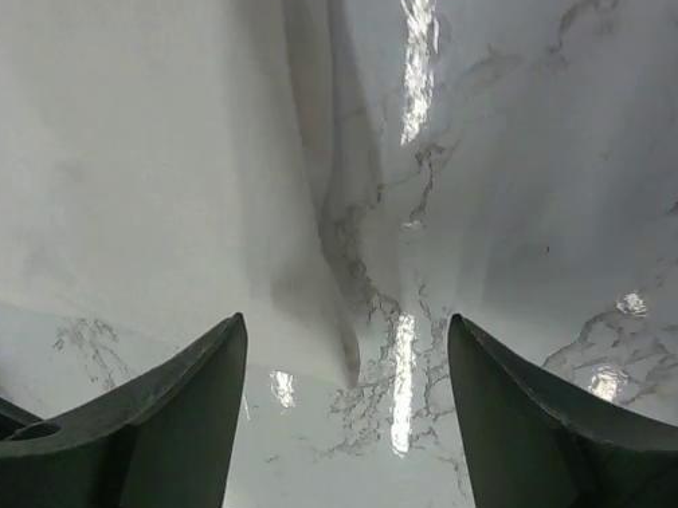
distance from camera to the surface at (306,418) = 0.229 m
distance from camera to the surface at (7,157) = 0.193 m
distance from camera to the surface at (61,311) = 0.229 m
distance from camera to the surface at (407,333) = 0.176 m
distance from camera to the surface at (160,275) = 0.184 m
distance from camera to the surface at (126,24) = 0.144 m
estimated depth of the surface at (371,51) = 0.135 m
